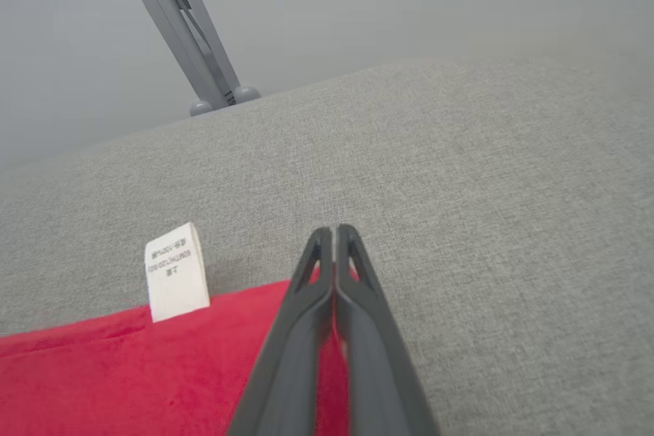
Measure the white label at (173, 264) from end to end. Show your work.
Actual size ≈ 3.1 cm
Edge pixels: (168, 232), (182, 314)
Apparent size = √((182 - 168)² + (314 - 232)²) = 83 px
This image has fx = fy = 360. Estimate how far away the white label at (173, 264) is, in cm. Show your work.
Depth = focal length × actual size / apparent size = 360 × 3.1 / 83 = 13.4 cm
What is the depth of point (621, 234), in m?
0.14
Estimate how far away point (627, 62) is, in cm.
21.9
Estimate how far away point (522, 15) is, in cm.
52.4
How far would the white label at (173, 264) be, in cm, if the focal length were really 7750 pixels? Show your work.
Depth = focal length × actual size / apparent size = 7750 × 3.1 / 83 = 289.5 cm
